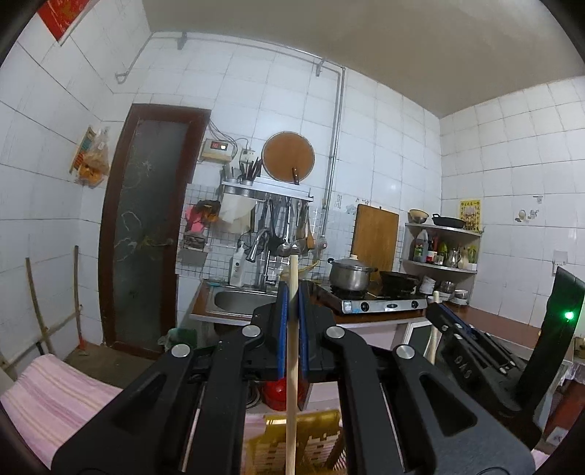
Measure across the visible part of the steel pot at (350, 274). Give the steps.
Actual size ≈ 27.3 cm
Edges: (329, 276), (376, 270)
Size in the image = √((376 - 329)² + (276 - 270)²) = 47 px
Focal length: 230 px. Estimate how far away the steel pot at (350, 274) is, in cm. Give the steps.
Depth = focal length × actual size / size in the image = 230 × 27.3 / 47 = 133.6 cm
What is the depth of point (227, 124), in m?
1.364
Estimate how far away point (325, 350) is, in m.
0.070
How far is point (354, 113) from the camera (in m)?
1.642
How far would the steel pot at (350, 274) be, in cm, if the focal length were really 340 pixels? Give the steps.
Depth = focal length × actual size / size in the image = 340 × 27.3 / 47 = 197.5 cm
